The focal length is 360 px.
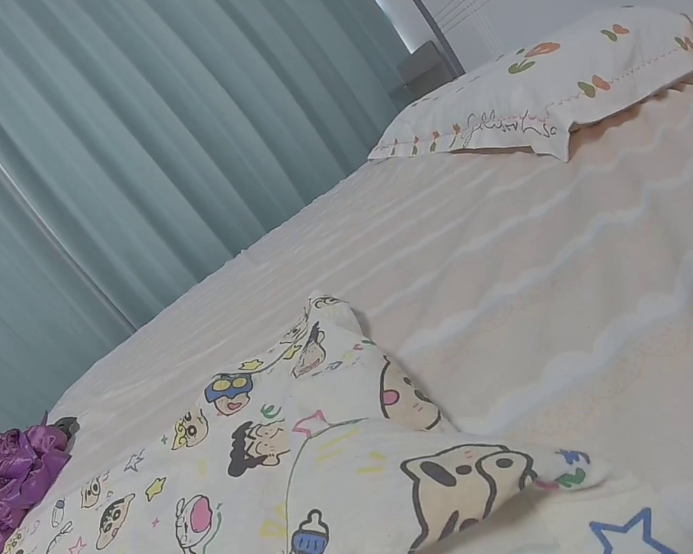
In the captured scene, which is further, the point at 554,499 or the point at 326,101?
the point at 326,101

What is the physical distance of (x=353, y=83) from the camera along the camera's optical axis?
1.490m

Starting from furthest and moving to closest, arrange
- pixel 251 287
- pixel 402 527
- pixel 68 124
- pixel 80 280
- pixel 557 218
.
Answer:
pixel 80 280 > pixel 68 124 > pixel 251 287 > pixel 557 218 > pixel 402 527

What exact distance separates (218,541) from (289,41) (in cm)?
164.6

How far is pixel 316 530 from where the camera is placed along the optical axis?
0.325 ft

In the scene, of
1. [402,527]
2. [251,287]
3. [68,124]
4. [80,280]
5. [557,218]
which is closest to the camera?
[402,527]

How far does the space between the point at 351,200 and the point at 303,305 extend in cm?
44.2

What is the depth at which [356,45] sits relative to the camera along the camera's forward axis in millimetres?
1443

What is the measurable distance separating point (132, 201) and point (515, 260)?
5.038ft

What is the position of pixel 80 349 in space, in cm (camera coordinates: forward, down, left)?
(145.1, 29.4, 129.3)

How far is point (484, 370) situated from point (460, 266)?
11.6 centimetres

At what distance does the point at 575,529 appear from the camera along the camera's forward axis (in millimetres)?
85

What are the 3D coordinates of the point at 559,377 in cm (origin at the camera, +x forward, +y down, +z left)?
(14.4, 3.8, -9.4)

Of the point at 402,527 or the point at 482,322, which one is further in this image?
the point at 482,322

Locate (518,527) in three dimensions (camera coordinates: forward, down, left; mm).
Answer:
(94, 75, -59)

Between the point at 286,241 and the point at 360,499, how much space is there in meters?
0.775

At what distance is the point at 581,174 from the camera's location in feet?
0.973

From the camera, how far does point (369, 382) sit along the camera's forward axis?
16.3cm

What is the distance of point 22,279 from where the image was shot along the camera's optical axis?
131.6 cm

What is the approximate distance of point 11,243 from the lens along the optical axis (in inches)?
49.85

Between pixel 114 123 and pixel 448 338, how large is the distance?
63.05 inches

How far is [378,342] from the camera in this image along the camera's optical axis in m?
0.244

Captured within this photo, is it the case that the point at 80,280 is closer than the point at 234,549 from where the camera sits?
No
